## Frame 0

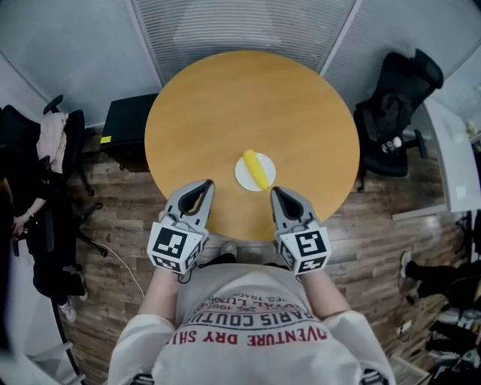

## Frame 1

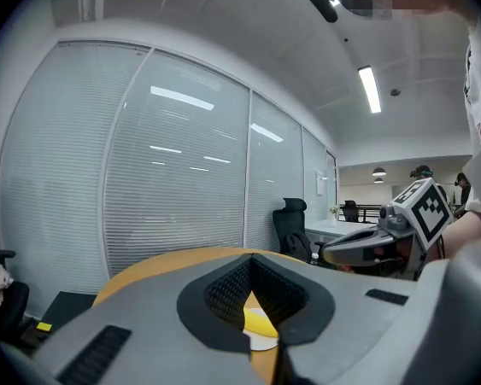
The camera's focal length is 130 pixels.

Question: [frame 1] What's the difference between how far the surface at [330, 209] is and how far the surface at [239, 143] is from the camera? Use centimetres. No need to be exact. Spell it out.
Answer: Forty centimetres.

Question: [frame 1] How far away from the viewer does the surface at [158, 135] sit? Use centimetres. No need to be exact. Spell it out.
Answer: Seventy-eight centimetres.

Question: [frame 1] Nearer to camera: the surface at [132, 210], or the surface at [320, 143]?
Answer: The surface at [132, 210].

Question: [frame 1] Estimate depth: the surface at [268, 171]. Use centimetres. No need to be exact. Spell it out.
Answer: One hundred thirty-four centimetres.

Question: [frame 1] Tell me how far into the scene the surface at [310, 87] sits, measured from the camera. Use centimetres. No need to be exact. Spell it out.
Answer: Two hundred five centimetres.

